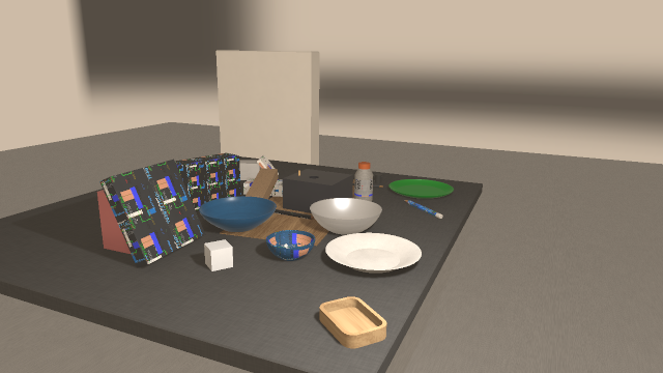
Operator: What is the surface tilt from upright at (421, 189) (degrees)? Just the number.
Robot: 89
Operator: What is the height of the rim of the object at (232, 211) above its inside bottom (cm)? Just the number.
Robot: 4
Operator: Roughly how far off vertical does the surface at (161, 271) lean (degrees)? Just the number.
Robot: 90
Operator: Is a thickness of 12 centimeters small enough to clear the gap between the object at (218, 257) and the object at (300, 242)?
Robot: No
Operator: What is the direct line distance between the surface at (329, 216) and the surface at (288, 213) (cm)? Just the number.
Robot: 10
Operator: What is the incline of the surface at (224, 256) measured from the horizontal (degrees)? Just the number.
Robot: 90
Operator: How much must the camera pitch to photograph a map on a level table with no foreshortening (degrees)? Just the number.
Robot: 75
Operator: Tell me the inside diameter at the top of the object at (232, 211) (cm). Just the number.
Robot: 16
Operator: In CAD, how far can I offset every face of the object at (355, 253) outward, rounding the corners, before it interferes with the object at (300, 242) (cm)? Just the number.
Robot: 2
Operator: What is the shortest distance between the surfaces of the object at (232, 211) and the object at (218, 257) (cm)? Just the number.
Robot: 9
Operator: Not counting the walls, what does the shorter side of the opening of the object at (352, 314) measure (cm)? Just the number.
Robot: 5
